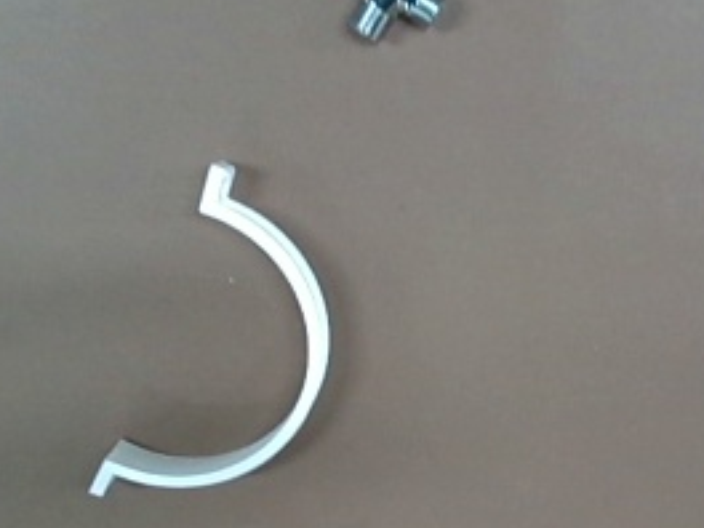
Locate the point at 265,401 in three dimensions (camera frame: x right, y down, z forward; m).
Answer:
(-0.046, 0.076, 0.583)

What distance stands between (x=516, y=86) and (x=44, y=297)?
0.28 meters

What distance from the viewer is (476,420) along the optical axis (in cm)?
56.9

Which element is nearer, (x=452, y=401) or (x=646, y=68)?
(x=646, y=68)

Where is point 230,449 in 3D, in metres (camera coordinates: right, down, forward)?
(-0.066, 0.104, 0.590)

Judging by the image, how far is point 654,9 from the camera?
51.8cm

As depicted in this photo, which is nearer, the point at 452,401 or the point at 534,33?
the point at 534,33

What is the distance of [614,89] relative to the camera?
1.732 feet

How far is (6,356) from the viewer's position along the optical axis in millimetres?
598

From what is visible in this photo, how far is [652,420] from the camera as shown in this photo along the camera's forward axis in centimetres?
55.6

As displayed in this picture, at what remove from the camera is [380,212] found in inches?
21.89

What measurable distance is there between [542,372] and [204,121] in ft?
0.74

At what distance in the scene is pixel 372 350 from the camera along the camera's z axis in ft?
1.87

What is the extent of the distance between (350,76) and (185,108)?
88 mm

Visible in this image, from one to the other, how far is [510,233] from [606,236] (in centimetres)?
5.1

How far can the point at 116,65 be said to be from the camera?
561 millimetres

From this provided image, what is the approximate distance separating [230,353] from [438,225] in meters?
0.14

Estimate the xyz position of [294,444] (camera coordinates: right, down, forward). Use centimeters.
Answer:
(-3.1, 10.1, 58.5)

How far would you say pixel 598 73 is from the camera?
528 mm

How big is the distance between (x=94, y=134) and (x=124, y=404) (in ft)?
0.49
